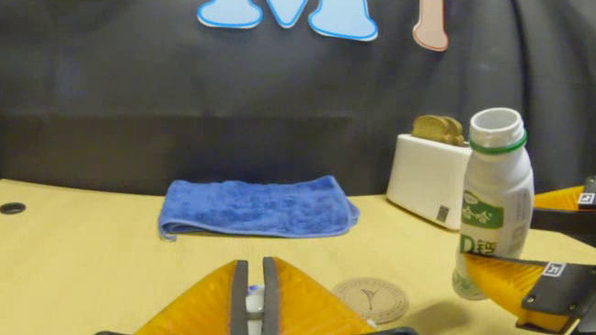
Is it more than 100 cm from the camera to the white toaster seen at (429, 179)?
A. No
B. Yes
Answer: A
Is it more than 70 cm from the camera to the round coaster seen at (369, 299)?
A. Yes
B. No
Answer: B
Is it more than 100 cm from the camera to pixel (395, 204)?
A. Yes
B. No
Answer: B
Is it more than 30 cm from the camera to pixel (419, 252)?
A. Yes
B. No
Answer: A
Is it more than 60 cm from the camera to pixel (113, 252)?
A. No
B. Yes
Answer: A
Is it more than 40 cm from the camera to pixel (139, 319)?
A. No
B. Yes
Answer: A
